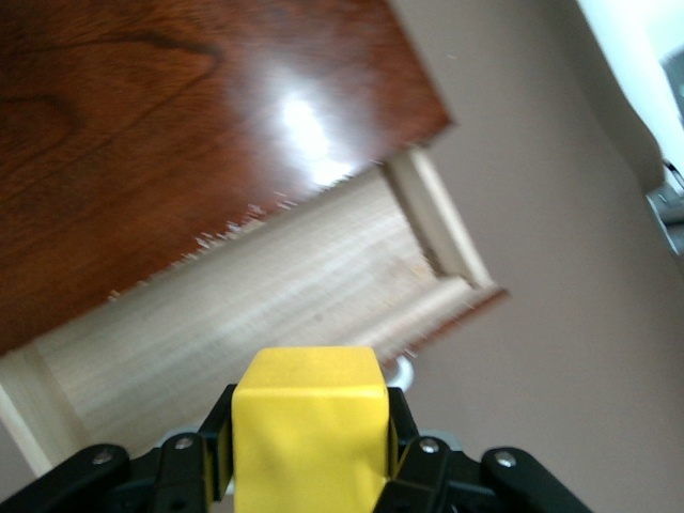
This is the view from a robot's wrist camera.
how much farther is point (500, 150) compared to point (181, 111) about 10.5 inches
Find the distance between the drawer near (246, 310) and the camera. about 12.8 inches
Between point (253, 369) and point (371, 204), which is nearer the lens? point (253, 369)
For the block near (311, 428) and point (277, 360), whose distance to the camera is larger? point (277, 360)
Let me know the depth of point (667, 357). about 20.7 inches
is point (644, 386) closer than 10 inches to the camera
True or false? false
